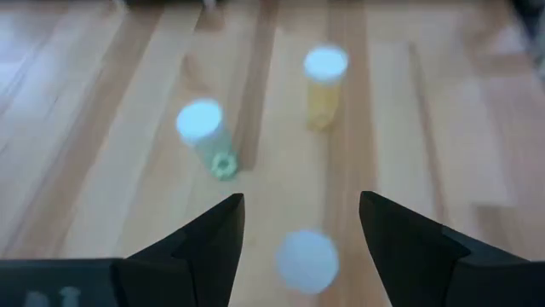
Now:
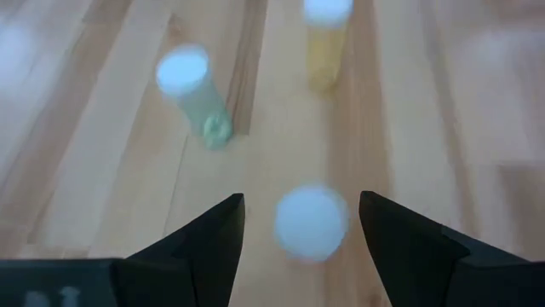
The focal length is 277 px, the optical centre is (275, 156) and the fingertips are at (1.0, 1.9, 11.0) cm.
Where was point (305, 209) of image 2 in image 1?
[302, 249]
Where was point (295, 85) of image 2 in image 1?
[296, 125]
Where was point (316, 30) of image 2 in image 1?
[315, 83]
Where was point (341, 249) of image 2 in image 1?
[334, 284]
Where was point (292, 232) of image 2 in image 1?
[290, 267]
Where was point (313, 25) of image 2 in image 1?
[312, 80]
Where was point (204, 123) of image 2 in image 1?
[214, 157]
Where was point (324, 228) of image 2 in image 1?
[318, 265]
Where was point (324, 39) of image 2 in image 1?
[322, 92]
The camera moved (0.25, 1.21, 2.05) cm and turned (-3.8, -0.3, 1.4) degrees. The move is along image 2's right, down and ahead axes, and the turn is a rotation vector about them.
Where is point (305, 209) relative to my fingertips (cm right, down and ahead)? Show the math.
Same point in image 1: (302, 249)
Lens distortion: small
With the camera's turn undone = (302, 249) rotated by (3.8, 0.3, -1.4) degrees = (305, 228)
Parallax in y = 228 - 209 = 19 px
Pixels from centre = 228 - 156 = 72 px
Depth = (focal length * move down - pixels from centre * move ahead) / parallax = (277 * 1.21 - 72 * 2.05) / 19 = (335.17 - 147.6) / 19 = 187.57 / 19 = 9.9 cm
Right of the camera = (x - centre x) * depth / focal length = (305 - 275) * 9.9 / 277 = 1.1 cm
Down from the camera = (y - centre y) * depth / focal length = (209 - 156) * 9.9 / 277 = 1.9 cm
From the fingertips = (right, down, depth) - fingertips = (1.1, 1.9, 9.9) - (1.0, 1.9, 11.0) = (0.1, 0.0, -1.1) cm
Is that point where the fingertips would close? yes
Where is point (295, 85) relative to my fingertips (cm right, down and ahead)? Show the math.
Same point in image 1: (296, 125)
Lens distortion: small
With the camera's turn undone = (296, 125) rotated by (3.8, 0.3, -1.4) degrees = (297, 106)
Parallax in y = 106 - 85 = 21 px
Pixels from centre = 106 - 156 = -50 px
Depth = (focal length * move down - pixels from centre * move ahead) / parallax = (277 * 1.21 - (-50) * 2.05) / 21 = (335.17 - (-102.5)) / 21 = 437.67 / 21 = 20.8 cm
Right of the camera = (x - centre x) * depth / focal length = (295 - 275) * 20.8 / 277 = 1.5 cm
Down from the camera = (y - centre y) * depth / focal length = (85 - 156) * 20.8 / 277 = -5.3 cm
From the fingertips = (right, down, depth) - fingertips = (1.5, -5.3, 20.8) - (1.0, 1.9, 11.0) = (0.5, -7.2, 9.8) cm
Is that point where the fingertips would close? no
